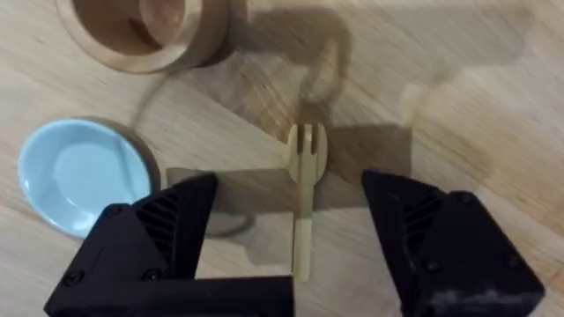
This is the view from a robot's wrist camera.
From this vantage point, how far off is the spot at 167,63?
I'd estimate 5.1 in.
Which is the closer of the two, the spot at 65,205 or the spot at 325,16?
Looks like the spot at 325,16.
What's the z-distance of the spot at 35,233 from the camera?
Depth: 8.6 in.
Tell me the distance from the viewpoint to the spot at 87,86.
Close to 7.4 in.
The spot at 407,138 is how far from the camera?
That's 7.8 in.
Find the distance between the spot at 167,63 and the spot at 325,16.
approx 3.6 in
